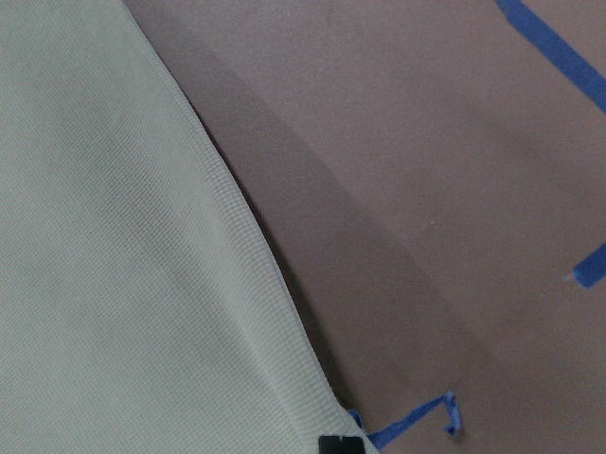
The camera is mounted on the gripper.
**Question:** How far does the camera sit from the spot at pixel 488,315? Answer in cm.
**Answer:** 18.7 cm

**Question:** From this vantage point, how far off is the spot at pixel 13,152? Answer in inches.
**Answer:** 9.7 in

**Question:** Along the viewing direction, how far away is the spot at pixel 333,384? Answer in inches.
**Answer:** 7.8 in

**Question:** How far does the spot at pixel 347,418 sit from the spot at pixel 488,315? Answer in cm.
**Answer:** 7.4 cm

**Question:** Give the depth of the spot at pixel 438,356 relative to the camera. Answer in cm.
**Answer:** 19.0 cm

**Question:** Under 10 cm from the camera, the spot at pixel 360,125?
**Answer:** no

